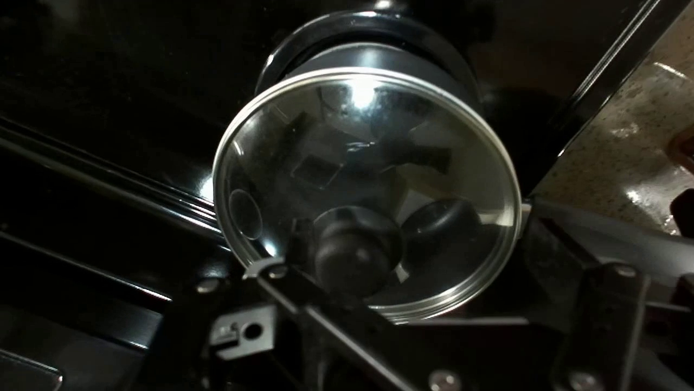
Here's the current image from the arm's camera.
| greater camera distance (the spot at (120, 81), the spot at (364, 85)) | The spot at (120, 81). |
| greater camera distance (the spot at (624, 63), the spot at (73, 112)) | The spot at (73, 112). |
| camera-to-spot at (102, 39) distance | 12.5 inches. |
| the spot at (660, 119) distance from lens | 13.8 inches. |
